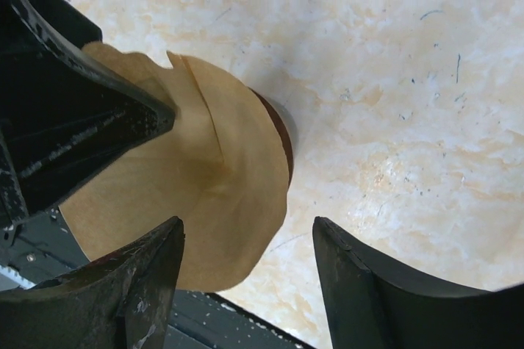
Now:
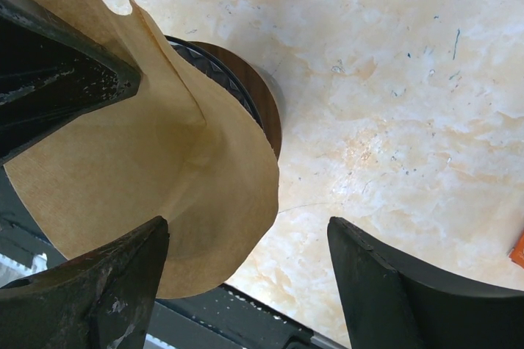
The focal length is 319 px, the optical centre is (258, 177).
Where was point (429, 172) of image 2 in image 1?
[444, 192]
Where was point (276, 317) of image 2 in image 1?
[298, 346]
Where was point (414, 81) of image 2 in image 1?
[421, 105]
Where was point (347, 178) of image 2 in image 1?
[361, 201]
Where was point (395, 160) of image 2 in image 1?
[408, 181]
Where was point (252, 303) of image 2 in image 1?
[273, 331]
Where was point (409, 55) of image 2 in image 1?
[413, 81]
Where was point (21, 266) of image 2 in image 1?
hidden
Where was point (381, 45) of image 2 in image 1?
[386, 73]
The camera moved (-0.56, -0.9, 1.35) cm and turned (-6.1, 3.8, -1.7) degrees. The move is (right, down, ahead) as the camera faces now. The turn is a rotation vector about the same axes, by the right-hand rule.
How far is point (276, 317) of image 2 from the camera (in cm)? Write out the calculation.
Same point in image 1: (298, 346)
Lens distortion: small
Without the rotation = (298, 346) rotated by (6.1, -3.8, 1.7) degrees = (271, 305)
Parallax in y = 305 − 317 = -12 px
Pixels from centre = 305 − 177 = 128 px
Depth = (focal length × move down − pixels from centre × move ahead) ÷ parallax = (319 × (-0.9) − 128 × 1.35) ÷ (-12) = (-287.1 − 172.8) ÷ (-12) = -459.9 ÷ (-12) = 38.3 cm
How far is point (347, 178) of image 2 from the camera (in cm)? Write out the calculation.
Same point in image 1: (361, 201)
Lens distortion: small
Without the rotation = (361, 201) rotated by (6.1, -3.8, 1.7) degrees = (338, 170)
Parallax in x = 338 − 347 = -9 px, too small to triangulate
Depth by eye ≈ 32.2 cm
